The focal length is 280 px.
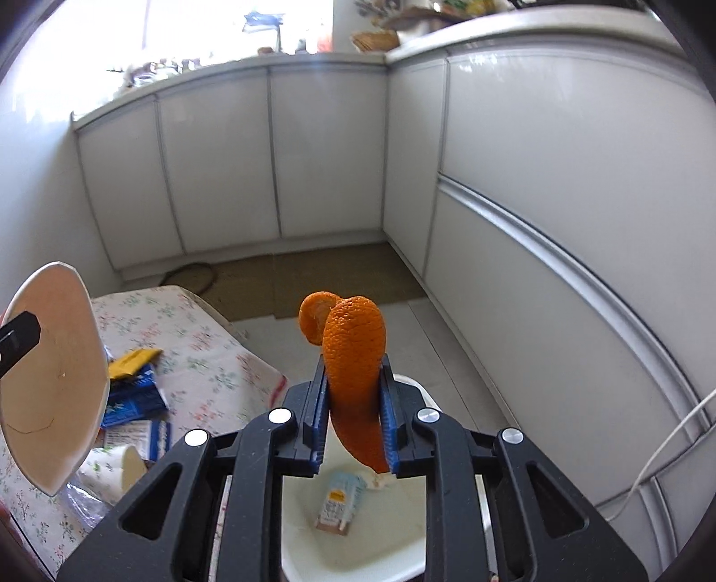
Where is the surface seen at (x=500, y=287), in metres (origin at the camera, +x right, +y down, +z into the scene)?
(0.274, -0.017, 0.457)

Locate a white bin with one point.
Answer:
(358, 537)

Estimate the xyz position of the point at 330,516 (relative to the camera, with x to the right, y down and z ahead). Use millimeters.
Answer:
(-36, 369, 351)

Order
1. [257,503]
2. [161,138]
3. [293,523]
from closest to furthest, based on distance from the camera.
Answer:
1. [257,503]
2. [293,523]
3. [161,138]

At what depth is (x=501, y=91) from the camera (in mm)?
322

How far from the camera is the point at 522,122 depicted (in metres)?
0.308

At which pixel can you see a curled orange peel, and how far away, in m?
[354, 367], 0.092 m

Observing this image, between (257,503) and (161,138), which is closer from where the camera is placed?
(257,503)

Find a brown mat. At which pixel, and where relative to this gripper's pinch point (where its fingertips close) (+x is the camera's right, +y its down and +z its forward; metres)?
(313,278), offset (-0.135, -0.099, 0.817)

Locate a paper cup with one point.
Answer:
(117, 470)

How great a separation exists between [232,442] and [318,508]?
1.426ft

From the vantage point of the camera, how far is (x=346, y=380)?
0.092 metres

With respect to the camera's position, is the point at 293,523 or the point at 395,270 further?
the point at 395,270

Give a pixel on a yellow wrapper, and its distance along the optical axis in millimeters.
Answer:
[132,361], 271 millimeters

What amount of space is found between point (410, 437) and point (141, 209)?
3.707 ft

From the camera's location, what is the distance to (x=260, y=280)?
93.4 cm

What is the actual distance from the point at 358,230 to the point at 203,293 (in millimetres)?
635

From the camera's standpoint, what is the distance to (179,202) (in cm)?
80.8

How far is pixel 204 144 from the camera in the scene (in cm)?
71.6

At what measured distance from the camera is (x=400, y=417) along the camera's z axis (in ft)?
0.239

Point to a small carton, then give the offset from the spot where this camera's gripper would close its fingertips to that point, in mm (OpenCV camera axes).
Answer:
[336, 506], offset (-29, 319, 237)

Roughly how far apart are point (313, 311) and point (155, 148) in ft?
3.242

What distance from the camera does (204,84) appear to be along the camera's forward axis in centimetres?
58.7
